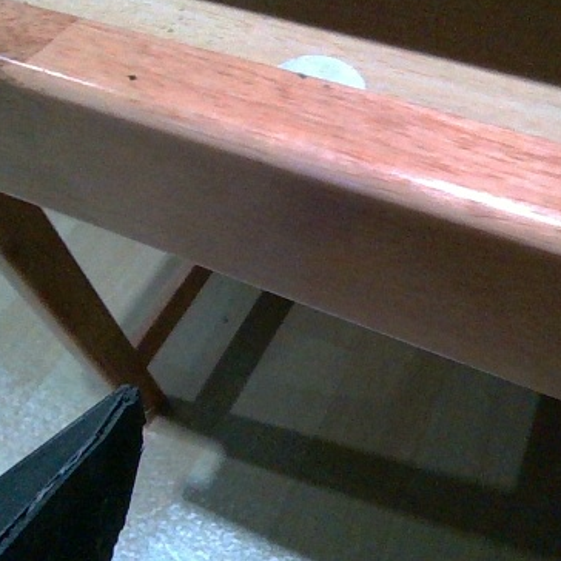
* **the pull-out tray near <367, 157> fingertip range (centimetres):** 4
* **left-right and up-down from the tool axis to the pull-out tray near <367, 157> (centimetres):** left by 1, up by 4
